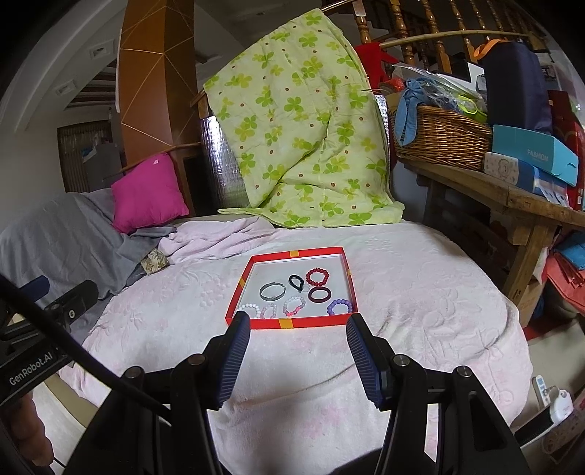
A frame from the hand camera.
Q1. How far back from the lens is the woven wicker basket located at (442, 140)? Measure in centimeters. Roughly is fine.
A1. 59 centimetres

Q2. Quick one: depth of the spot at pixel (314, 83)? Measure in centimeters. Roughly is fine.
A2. 85 centimetres

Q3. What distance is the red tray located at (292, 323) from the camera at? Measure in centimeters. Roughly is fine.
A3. 42 centimetres

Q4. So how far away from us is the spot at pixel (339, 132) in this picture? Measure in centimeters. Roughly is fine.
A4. 96 centimetres

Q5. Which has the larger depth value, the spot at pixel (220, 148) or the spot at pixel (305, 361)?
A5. the spot at pixel (220, 148)

